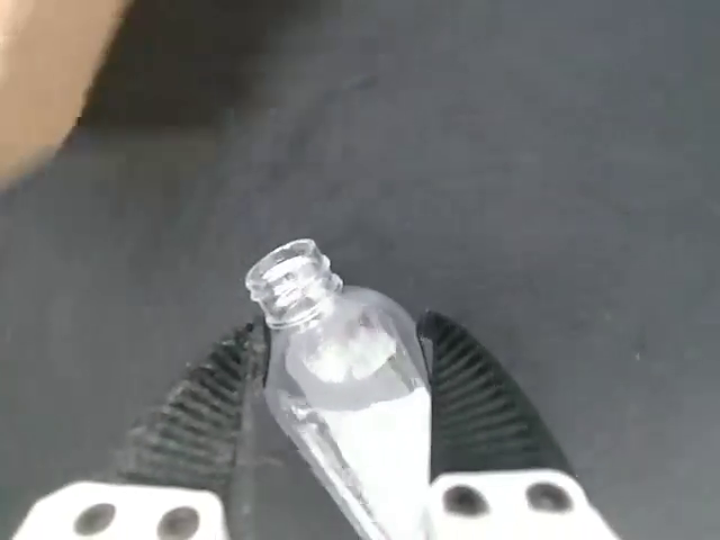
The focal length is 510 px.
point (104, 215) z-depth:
5.4 inches
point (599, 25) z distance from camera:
5.2 inches
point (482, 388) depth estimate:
4.1 inches
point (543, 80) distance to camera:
5.3 inches
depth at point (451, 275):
6.1 inches
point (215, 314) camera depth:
6.0 inches
